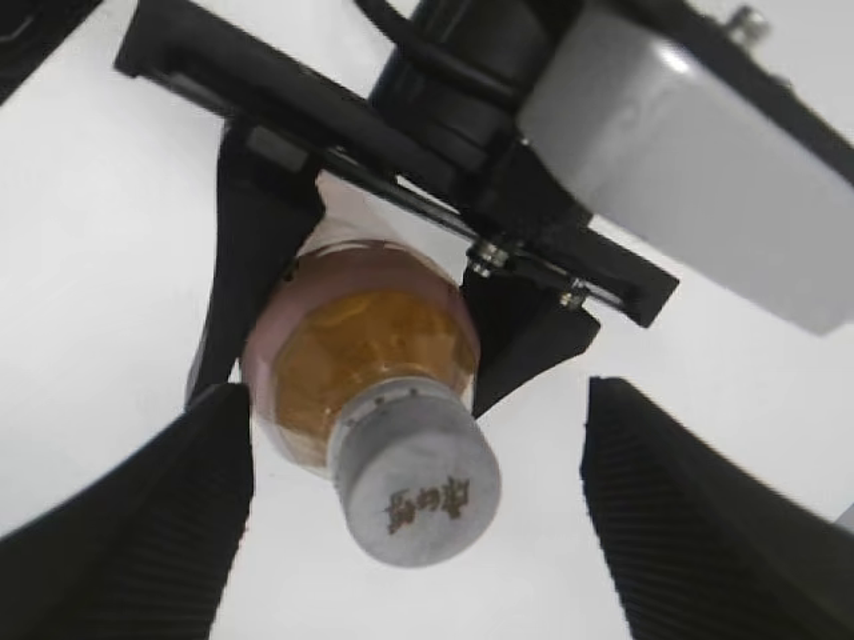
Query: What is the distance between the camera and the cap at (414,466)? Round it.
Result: roughly 12 centimeters
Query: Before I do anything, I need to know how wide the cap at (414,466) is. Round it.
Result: roughly 3 centimeters
